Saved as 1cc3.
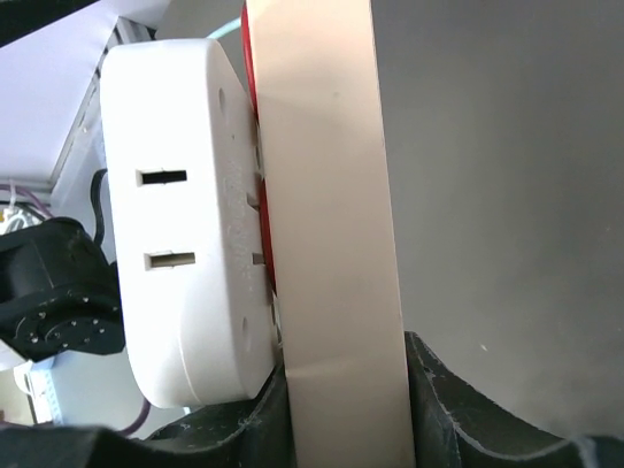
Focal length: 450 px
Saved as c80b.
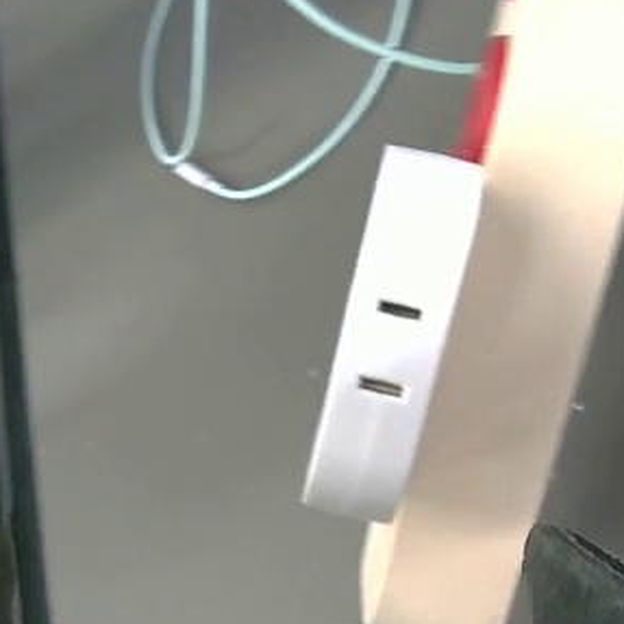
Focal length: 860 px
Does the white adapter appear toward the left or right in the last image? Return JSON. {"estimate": "right"}
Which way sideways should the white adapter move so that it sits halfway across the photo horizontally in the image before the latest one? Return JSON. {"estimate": "right"}
